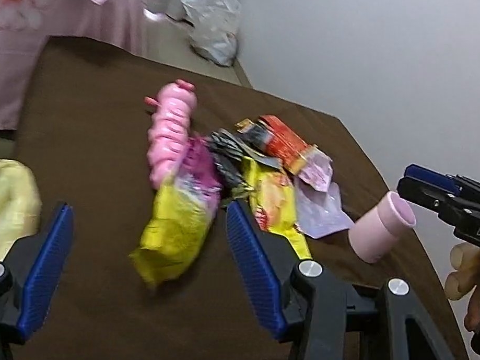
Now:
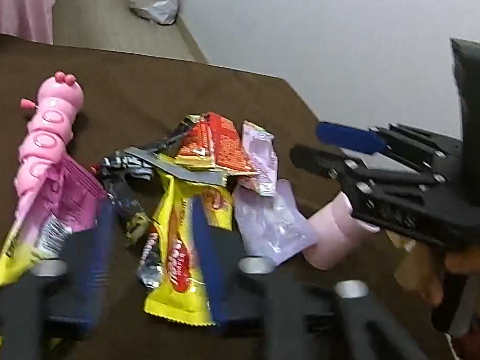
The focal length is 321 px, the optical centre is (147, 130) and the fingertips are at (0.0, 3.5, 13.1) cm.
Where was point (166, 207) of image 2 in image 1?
[250, 181]
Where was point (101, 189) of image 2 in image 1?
[214, 166]
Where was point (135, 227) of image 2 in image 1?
[242, 192]
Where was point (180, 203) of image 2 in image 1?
[257, 180]
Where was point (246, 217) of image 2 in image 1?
[300, 198]
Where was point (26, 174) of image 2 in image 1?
[163, 148]
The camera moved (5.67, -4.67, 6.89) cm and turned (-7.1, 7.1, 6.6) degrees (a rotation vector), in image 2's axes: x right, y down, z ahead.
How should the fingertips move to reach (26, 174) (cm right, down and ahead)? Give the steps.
In image 1: (163, 148)
Lens distortion: small
With the camera's turn undone = (163, 148) rotated by (7.1, -7.1, -6.6) degrees = (123, 109)
Disparity in x = 123 - 26 = 97 px
Pixels from centre = 123 - 147 = -24 px
Depth = (focal length * move right - pixels from centre * move ahead) / disparity = (321 * 5.67 - (-24) * 6.89) / 97 = (1820.07 - (-165.36)) / 97 = 1985.43 / 97 = 20.5 cm
Right of the camera: about -8.1 cm
Down from the camera: about 2.9 cm
From the fingertips = (right, down, depth) - fingertips = (-8.1, 2.9, 20.5) - (0.0, 3.5, 13.1) = (-8.1, -0.6, 7.4) cm
Would the fingertips close on that exact spot? no
